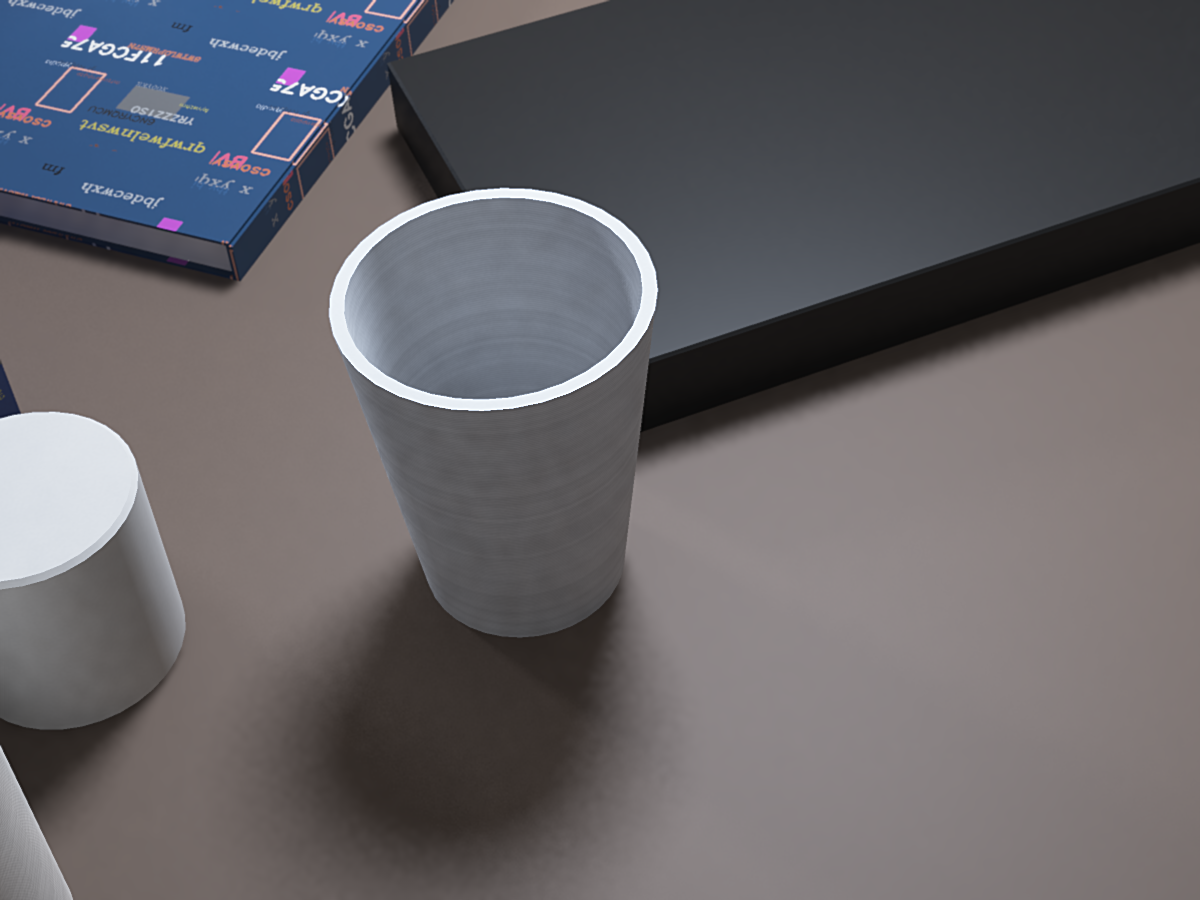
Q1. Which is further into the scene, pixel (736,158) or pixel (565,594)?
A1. Pixel (736,158).

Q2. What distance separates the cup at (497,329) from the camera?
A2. 43.7 centimetres.

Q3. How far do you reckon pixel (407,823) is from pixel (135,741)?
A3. 6.6 centimetres.

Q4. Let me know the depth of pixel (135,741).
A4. 42.5 centimetres.

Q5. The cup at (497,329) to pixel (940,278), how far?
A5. 12.0 centimetres.

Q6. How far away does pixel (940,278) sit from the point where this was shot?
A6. 48.6 centimetres.

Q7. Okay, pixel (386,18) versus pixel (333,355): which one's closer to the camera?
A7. Pixel (333,355).

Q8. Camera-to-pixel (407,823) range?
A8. 40.7 centimetres.

